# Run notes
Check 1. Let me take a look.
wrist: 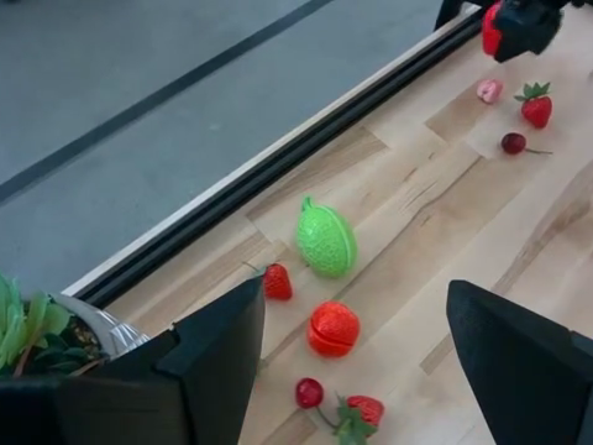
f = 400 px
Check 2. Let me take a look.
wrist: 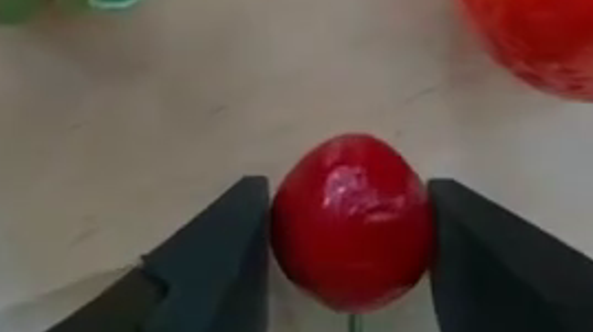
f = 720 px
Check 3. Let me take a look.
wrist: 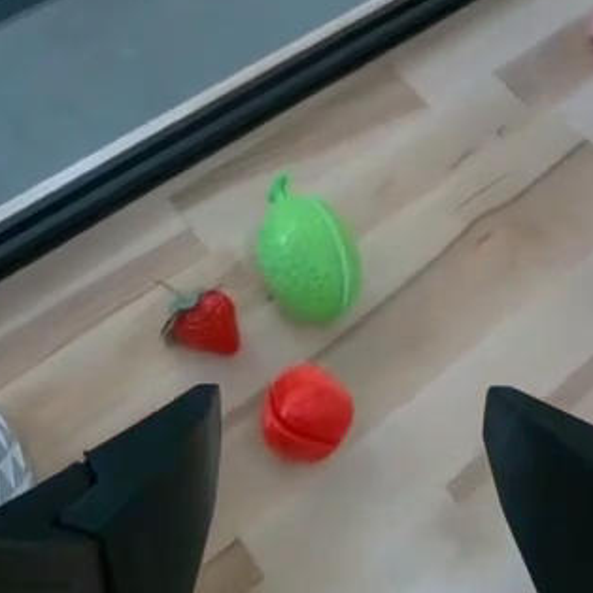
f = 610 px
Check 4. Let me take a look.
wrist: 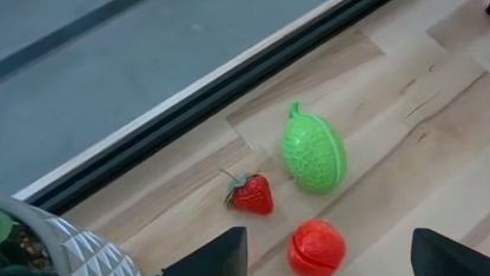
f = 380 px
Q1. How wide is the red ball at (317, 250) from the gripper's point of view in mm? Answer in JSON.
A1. {"estimate_mm": 45}

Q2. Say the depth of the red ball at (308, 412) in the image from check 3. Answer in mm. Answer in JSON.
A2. {"estimate_mm": 278}

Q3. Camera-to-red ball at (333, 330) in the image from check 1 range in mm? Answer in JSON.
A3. {"estimate_mm": 317}

